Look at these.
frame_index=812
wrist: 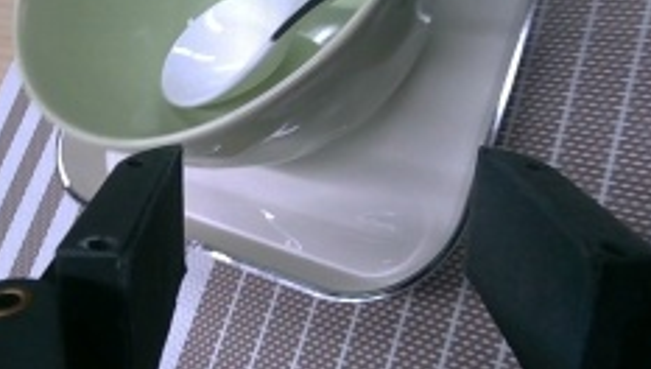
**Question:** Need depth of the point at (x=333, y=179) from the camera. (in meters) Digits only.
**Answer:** 0.182

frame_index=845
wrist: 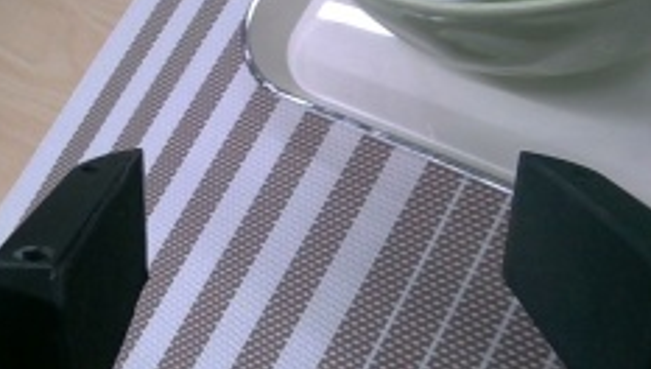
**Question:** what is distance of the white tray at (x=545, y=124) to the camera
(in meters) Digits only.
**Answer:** 0.170

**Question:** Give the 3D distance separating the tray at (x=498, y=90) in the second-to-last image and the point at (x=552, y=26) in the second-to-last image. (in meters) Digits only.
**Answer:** 0.025

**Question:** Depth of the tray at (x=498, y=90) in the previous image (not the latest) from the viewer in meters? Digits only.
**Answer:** 0.171

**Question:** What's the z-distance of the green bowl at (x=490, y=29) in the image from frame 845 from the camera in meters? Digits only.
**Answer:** 0.119

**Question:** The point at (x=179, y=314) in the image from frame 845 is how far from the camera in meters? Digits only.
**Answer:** 0.193

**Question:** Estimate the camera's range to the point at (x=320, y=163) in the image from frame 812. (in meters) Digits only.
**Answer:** 0.186

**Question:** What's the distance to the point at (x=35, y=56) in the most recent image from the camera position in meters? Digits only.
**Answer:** 0.263

